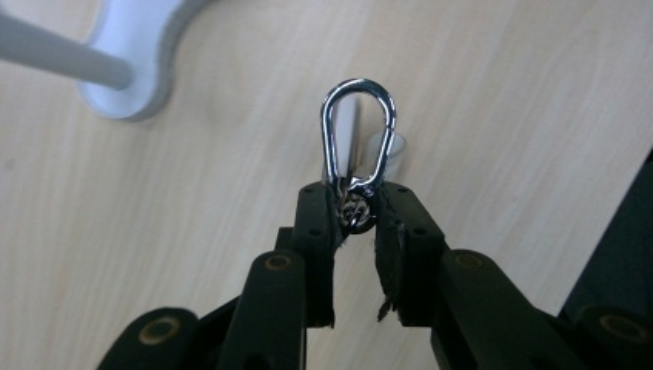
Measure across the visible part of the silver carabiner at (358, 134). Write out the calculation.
Real size ~ 3.7 cm
Endpoints: (356, 79), (362, 196)
Apparent size = sqrt((362 - 356)**2 + (196 - 79)**2) = 117 px
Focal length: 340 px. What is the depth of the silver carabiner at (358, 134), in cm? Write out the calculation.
Depth = focal length * real size / apparent size = 340 * 3.7 / 117 = 10.8 cm
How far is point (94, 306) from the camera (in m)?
0.25
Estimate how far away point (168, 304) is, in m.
0.24
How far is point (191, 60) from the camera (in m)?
0.22
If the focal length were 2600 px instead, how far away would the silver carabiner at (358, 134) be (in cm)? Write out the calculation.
Depth = focal length * real size / apparent size = 2600 * 3.7 / 117 = 82.2 cm
